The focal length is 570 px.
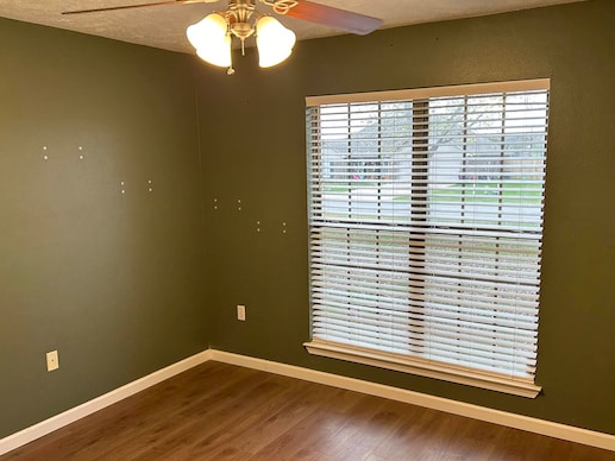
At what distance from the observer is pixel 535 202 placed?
9.85ft

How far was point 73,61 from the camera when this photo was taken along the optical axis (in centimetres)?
332

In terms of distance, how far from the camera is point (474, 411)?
3.30 m

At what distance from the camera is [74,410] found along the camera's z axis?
343cm

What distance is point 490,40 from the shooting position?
303cm

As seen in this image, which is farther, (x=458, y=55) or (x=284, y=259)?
(x=284, y=259)

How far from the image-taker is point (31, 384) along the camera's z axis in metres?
3.21

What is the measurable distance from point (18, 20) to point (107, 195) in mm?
1052

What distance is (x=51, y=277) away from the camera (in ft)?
10.8

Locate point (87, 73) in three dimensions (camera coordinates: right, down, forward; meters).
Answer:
(-1.28, -0.92, 3.40)

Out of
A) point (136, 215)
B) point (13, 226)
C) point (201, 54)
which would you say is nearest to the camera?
point (201, 54)

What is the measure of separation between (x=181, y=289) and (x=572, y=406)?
265cm

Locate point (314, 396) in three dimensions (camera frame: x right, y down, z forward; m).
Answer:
(0.05, 1.08, 3.67)

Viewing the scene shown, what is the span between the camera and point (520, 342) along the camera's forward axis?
312 centimetres

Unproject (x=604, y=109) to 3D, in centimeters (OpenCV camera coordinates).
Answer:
(146, -59, 277)

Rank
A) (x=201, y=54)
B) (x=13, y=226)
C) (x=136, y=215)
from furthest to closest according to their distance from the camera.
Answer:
(x=136, y=215)
(x=13, y=226)
(x=201, y=54)

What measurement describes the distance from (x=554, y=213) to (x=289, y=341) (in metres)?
1.96

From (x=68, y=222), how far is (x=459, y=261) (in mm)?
2278

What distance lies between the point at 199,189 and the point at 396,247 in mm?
1569

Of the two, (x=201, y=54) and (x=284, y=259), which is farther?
(x=284, y=259)

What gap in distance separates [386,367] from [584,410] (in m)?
1.16

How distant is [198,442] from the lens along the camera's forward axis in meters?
3.13
